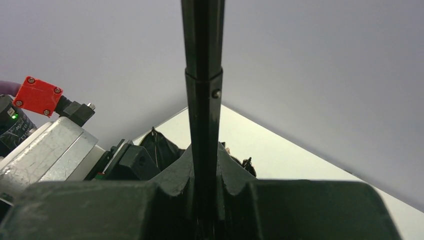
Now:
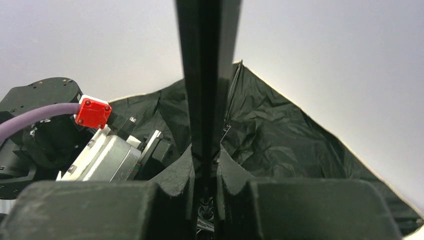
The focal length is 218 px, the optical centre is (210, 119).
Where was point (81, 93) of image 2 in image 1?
moved
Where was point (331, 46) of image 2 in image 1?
[302, 57]
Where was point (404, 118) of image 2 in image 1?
[378, 115]
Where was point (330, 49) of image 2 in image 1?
[301, 59]
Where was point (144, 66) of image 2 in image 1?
[122, 95]
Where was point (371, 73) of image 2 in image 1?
[342, 77]
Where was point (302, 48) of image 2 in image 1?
[276, 62]
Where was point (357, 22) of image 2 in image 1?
[322, 33]
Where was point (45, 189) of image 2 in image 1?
on the gripper
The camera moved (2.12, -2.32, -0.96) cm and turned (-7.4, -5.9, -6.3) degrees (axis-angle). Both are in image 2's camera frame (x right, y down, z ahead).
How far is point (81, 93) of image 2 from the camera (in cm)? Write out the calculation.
Same point in image 1: it moved, so can't triangulate
Estimated depth: about 20.2 cm
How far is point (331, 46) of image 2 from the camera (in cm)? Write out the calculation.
Same point in image 1: (302, 57)
Lens distortion: small
Without the rotation = (302, 57) rotated by (7.4, 5.9, 6.3) degrees = (343, 34)
Disparity in x = 343 - 331 = 12 px
Pixels from centre = 343 - 210 = 133 px
Depth = (focal length * move right - pixels from centre * move ahead) / disparity = (218 * 2.12 - 133 * (-0.96)) / 12 = (462.16 - (-127.68)) / 12 = 589.84 / 12 = 49.2 cm
